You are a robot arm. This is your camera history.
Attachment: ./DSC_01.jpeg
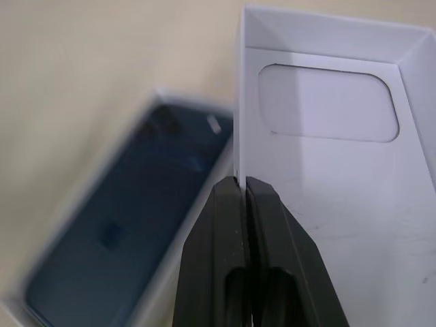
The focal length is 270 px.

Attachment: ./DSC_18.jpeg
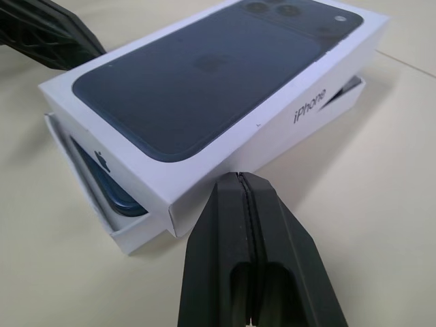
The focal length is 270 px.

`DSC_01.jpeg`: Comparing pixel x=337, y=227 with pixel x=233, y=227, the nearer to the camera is pixel x=233, y=227.
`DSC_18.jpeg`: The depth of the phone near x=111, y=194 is 113 millimeters.
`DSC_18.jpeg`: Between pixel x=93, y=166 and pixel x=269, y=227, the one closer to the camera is pixel x=269, y=227.
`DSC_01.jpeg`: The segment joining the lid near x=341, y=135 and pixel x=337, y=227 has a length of 44 millimeters.
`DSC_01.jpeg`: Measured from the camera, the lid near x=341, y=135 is 126 millimeters away.
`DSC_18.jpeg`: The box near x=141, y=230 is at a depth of 110 millimeters.
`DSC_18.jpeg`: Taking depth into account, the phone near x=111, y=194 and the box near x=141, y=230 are 20 millimeters apart.
